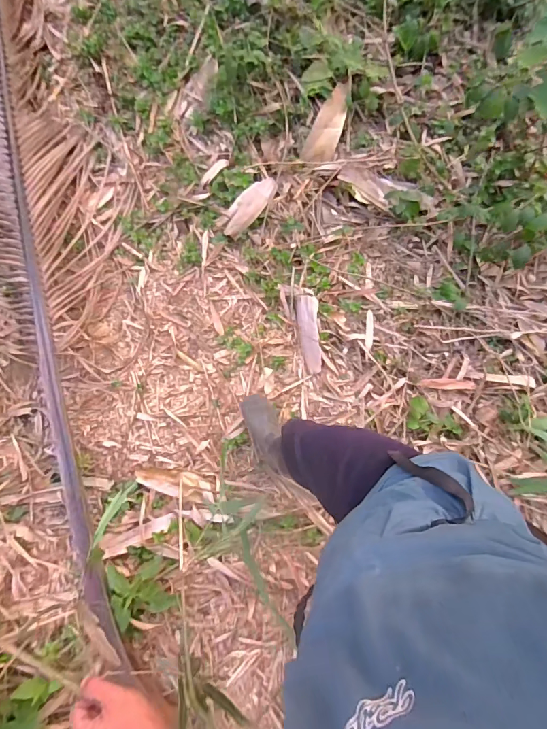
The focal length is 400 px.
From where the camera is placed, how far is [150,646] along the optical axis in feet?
4.315

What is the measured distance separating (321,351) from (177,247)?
703 mm

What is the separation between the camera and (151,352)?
151.0 centimetres

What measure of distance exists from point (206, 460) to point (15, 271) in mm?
1034

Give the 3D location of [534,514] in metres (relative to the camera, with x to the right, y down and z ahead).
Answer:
(0.893, 0.511, 1.345)

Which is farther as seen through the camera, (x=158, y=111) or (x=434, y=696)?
(x=158, y=111)

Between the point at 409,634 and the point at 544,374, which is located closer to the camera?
the point at 409,634

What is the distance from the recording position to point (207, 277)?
1539 mm

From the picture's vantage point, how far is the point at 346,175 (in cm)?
150.6

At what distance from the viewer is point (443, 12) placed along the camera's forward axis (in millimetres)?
1652

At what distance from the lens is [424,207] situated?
5.044ft

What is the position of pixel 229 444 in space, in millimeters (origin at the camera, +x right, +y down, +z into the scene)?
(-143, 267, 1393)

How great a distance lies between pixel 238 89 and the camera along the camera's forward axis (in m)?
1.597

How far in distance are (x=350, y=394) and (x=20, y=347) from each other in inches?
46.74

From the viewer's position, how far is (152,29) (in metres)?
1.749

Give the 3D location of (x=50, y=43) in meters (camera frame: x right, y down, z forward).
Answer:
(-1.003, -1.450, 1.819)

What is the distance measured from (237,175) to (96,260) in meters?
0.636

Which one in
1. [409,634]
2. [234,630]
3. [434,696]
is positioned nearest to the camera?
[434,696]

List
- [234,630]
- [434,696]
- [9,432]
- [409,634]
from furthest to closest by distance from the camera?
1. [9,432]
2. [234,630]
3. [409,634]
4. [434,696]

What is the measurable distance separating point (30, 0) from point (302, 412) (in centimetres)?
227.8

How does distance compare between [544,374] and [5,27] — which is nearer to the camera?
[544,374]

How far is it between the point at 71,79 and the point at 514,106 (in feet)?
5.910

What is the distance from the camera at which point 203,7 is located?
1.717 metres
